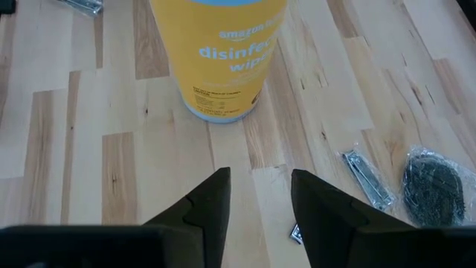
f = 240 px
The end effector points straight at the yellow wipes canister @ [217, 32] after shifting 2.5 cm to the left and 6.3 cm up.
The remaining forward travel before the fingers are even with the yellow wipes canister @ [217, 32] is 7.9 cm.
